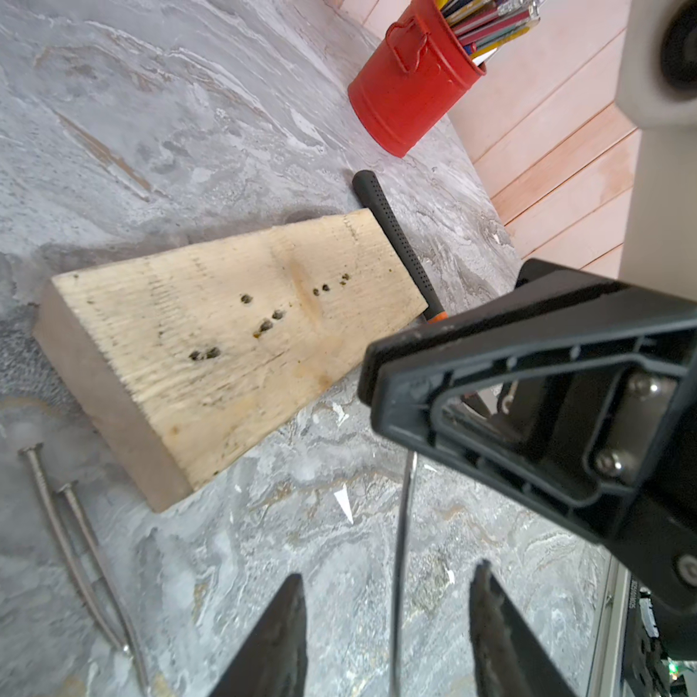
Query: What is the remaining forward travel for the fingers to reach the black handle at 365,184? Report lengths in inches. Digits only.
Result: 11.9
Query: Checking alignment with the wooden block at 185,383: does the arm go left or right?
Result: left
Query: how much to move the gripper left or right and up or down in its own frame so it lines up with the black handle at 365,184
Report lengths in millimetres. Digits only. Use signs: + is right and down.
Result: -20, -61
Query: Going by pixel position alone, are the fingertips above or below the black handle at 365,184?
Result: below
